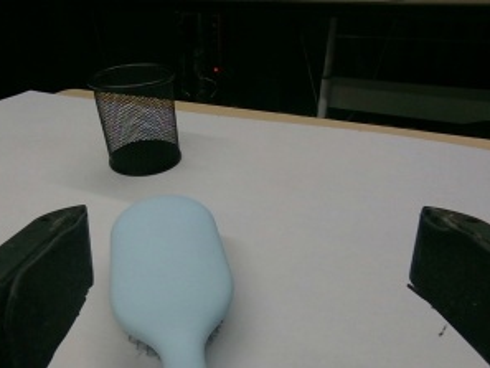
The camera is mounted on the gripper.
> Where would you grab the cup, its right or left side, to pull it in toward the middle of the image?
right
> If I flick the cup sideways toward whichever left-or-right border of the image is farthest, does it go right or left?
right
